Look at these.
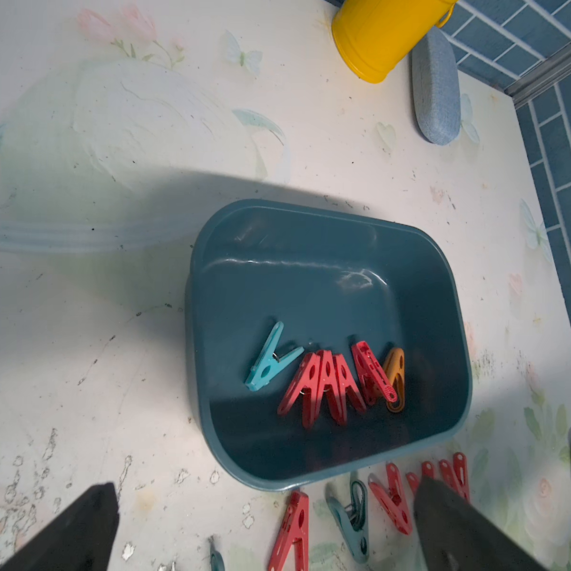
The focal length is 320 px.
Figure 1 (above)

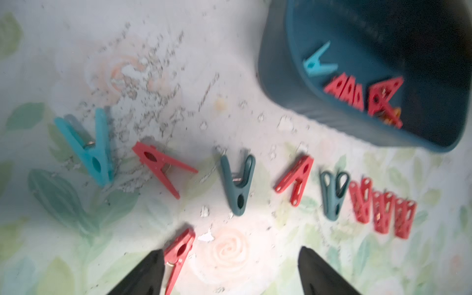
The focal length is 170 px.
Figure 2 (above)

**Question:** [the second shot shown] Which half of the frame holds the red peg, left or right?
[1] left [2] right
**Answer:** [2]

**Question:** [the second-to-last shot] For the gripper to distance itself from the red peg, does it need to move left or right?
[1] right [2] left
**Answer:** [2]

